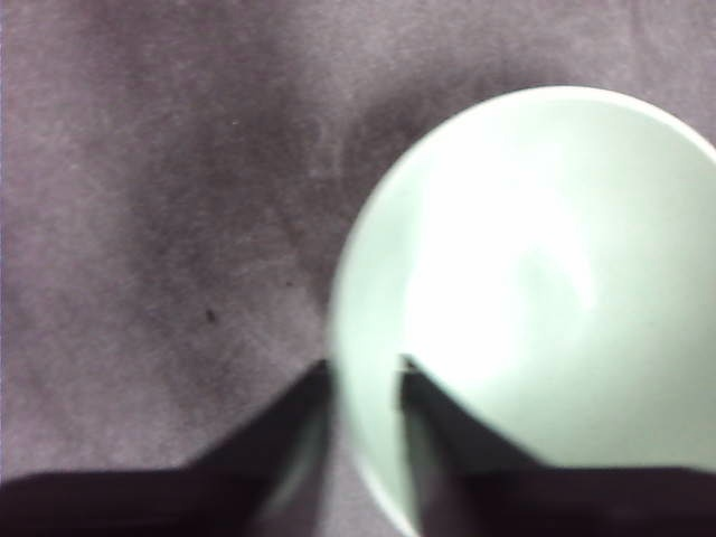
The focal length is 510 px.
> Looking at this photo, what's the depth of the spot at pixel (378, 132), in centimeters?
Around 19 centimeters
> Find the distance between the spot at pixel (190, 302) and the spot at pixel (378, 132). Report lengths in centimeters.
Around 9 centimeters
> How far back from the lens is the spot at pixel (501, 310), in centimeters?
Around 19 centimeters
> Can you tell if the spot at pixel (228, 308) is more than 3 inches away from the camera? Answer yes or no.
Yes
